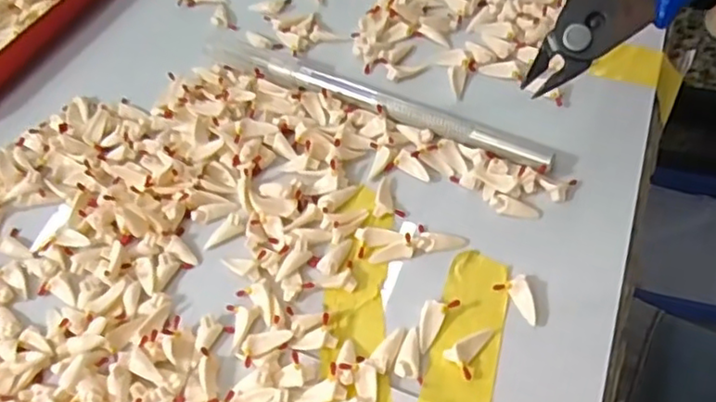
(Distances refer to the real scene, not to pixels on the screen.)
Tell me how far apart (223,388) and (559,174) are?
13.2 cm

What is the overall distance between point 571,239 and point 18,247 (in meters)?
0.191

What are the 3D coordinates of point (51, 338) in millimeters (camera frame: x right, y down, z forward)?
(-98, 44, 206)

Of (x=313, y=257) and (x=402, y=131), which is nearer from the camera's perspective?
(x=313, y=257)

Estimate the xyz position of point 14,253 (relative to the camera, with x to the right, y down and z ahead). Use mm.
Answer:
(-121, 19, 228)

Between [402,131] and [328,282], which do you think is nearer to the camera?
[328,282]

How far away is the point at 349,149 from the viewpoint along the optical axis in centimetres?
23.7

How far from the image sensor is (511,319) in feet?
0.644

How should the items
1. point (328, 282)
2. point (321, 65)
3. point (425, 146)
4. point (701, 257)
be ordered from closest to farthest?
1. point (328, 282)
2. point (425, 146)
3. point (321, 65)
4. point (701, 257)

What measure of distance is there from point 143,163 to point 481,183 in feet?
0.411

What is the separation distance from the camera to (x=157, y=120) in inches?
9.99

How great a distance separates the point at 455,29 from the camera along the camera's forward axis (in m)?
0.267

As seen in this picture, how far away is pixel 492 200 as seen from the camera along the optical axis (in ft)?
0.709

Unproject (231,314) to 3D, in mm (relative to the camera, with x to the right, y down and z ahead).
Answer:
(-41, 37, 208)

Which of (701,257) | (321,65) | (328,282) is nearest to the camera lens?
(328,282)

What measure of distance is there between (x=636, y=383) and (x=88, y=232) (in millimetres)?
284

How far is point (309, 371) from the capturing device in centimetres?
18.8

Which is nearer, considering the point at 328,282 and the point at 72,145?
the point at 328,282

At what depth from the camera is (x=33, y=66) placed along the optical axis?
11.37 inches

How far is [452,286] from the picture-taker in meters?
0.205

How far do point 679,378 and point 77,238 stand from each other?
0.997 ft

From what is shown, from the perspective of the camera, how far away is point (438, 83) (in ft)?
0.828

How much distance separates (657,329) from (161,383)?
0.934 ft
